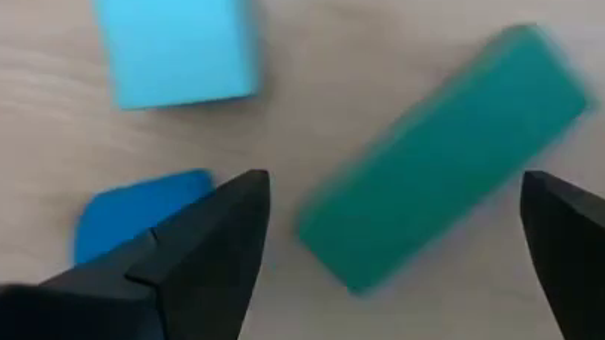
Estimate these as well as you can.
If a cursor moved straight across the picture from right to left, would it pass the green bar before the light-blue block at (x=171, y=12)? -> Yes
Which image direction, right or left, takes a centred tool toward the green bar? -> Right
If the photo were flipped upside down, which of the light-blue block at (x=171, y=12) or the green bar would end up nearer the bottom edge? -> The light-blue block
